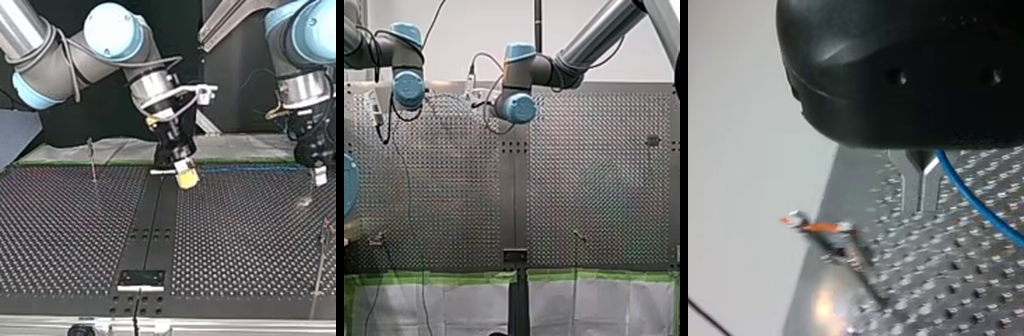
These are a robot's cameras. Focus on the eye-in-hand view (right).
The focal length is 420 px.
depth check: the spot at (719, 49) vs the spot at (771, 263), which is farther
The spot at (719, 49) is further.

I'm checking: the spot at (723, 279) further than 10 in from the camera?
yes

Tell me the distance from the viewpoint to the spot at (716, 135). Answer in inches.
About 19.2 in from the camera.

Estimate the camera's range to the spot at (932, 301). Answer in inches.
The camera is 13.2 in from the spot at (932, 301).

So which is further, the spot at (751, 291) or the spot at (1009, 305)?
I'd go with the spot at (751, 291).

how far between the spot at (771, 263) and the spot at (751, 291)
Answer in inches.
My estimate is 1.1 in.

